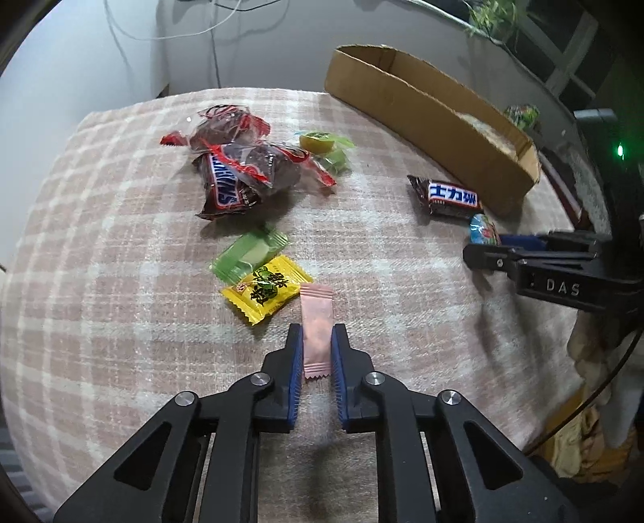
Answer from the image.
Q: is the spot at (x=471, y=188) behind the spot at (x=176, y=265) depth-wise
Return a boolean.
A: True
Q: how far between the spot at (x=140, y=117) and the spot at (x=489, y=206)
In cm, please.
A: 39.3
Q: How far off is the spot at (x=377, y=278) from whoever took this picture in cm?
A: 15.1
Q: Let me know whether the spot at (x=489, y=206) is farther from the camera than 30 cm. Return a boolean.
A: False
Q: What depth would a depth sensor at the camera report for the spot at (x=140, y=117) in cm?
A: 18.5
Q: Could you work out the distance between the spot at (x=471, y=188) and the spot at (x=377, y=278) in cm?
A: 16.2
